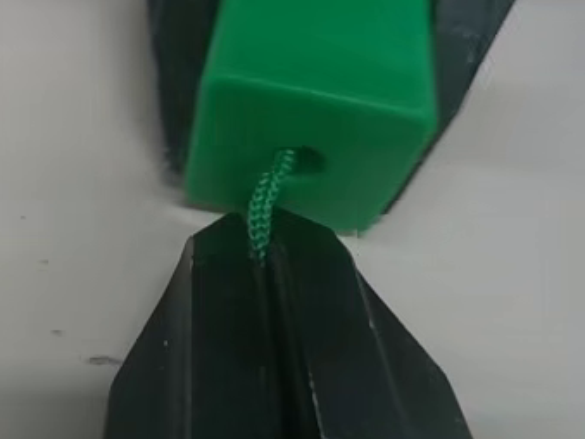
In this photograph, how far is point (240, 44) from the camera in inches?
3.59

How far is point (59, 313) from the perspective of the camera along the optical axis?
0.10 m

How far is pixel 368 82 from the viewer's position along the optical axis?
9.1 centimetres

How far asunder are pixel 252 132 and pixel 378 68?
0.02 m

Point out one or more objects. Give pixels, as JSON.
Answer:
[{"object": "lace", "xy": [270, 199]}]

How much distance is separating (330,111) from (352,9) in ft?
0.05

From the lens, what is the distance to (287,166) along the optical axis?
9.9 centimetres

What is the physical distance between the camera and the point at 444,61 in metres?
0.10

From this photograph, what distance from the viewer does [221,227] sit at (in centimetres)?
8.2

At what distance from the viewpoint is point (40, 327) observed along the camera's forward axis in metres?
0.10

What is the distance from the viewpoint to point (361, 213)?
108mm

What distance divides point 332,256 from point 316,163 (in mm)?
23

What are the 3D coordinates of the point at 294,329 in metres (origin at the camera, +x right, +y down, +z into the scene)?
(0.000, 0.011, 0.069)

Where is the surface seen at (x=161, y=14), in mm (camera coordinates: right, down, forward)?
(-20, -31, 99)

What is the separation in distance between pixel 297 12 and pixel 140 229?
0.143ft
